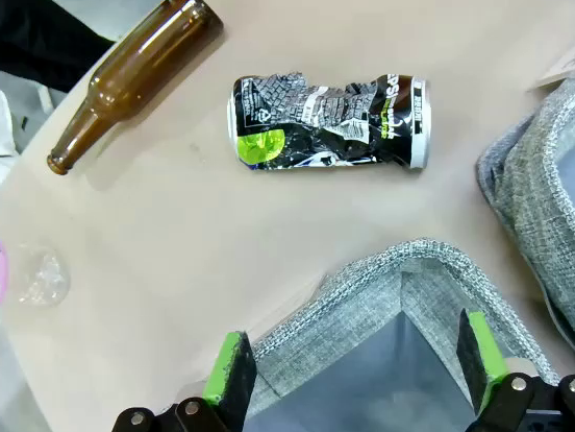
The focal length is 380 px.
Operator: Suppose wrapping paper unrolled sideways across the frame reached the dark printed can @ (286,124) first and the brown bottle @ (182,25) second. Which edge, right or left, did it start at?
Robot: right
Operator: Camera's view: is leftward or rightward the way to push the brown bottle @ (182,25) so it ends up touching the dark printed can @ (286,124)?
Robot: rightward
